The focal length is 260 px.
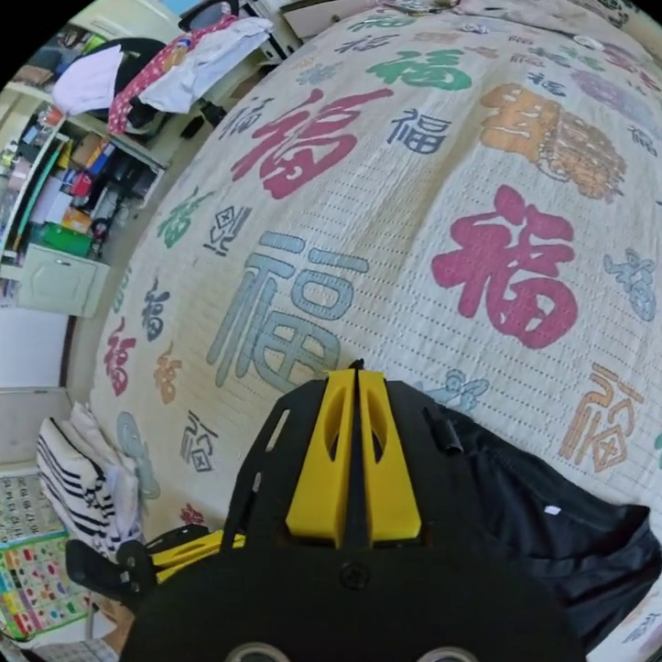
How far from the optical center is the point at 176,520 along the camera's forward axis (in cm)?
25.6

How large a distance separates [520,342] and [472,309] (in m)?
0.044

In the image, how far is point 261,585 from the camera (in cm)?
3.5

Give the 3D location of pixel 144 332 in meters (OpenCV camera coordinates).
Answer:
(-0.275, -0.009, 0.329)

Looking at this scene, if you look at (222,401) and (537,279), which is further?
(222,401)

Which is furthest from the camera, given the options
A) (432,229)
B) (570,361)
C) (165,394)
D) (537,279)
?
(165,394)

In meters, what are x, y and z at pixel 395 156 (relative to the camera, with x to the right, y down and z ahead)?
(0.058, -0.177, 0.225)

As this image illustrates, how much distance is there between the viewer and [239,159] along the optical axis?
1.059ft

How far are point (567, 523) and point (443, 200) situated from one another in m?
0.292

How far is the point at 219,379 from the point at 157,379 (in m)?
0.124

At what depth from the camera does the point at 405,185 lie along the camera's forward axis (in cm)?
21.4

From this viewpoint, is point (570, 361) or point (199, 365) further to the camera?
point (199, 365)

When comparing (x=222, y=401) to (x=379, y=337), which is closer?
(x=379, y=337)

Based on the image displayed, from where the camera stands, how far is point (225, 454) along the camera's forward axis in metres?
0.235

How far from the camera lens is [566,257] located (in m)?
0.150

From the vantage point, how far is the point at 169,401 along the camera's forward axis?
11.09 inches

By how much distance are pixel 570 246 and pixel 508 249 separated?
0.059m

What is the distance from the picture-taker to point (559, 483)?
119mm

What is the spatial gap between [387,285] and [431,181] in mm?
109

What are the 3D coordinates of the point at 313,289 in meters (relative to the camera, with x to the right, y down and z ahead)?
(-0.016, -0.037, 0.227)

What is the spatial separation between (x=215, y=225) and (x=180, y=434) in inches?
10.10

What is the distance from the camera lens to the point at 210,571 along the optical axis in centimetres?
3.7

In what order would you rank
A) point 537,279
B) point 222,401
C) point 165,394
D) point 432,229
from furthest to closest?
1. point 165,394
2. point 222,401
3. point 432,229
4. point 537,279
